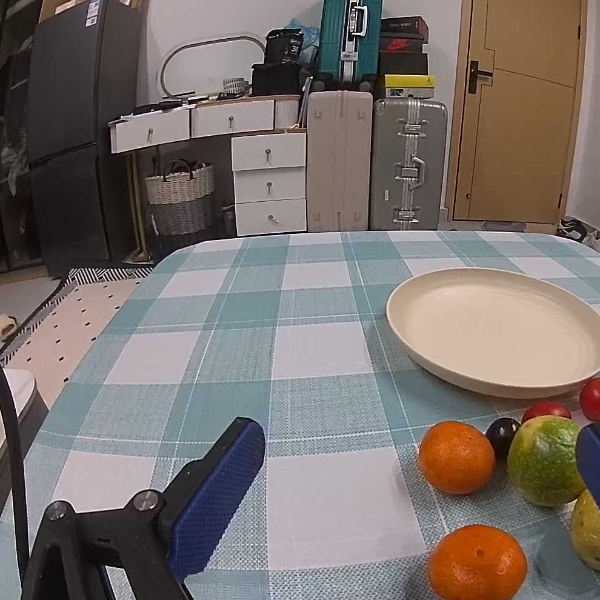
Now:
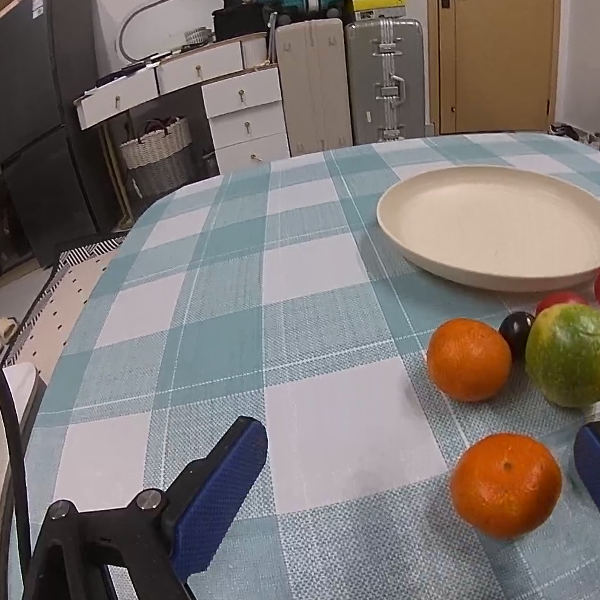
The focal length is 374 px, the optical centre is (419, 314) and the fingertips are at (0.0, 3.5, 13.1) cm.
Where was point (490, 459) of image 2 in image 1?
[465, 545]
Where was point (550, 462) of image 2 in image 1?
[518, 552]
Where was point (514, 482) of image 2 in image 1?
[484, 566]
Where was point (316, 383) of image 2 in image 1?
[316, 460]
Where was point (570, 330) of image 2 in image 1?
[548, 440]
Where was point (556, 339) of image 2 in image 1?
[535, 447]
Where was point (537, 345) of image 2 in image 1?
[518, 451]
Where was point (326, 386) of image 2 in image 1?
[324, 465]
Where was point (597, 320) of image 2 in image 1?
[574, 433]
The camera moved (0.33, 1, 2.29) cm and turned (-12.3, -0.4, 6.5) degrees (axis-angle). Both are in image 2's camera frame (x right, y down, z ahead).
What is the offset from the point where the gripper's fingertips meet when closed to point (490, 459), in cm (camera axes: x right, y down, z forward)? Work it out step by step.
Match in image 1: (465, 545)
Lens distortion: too large to triangulate
Estimated depth ≈ 12.2 cm
Right of the camera ≈ 2.5 cm
Down from the camera ≈ 5.1 cm
From the fingertips = (right, down, depth) - fingertips = (2.5, 5.1, 12.2) - (0.0, 3.5, 13.1) = (2.5, 1.6, -0.9) cm
Between the fingers? maybe
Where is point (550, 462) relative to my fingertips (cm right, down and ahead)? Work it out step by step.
Match in image 1: (518, 552)
Lens distortion: too large to triangulate
Estimated depth ≈ 11.9 cm
Right of the camera ≈ 4.6 cm
Down from the camera ≈ 5.2 cm
From the fingertips = (right, down, depth) - fingertips = (4.6, 5.2, 11.9) - (0.0, 3.5, 13.1) = (4.6, 1.7, -1.2) cm
Between the fingers? maybe
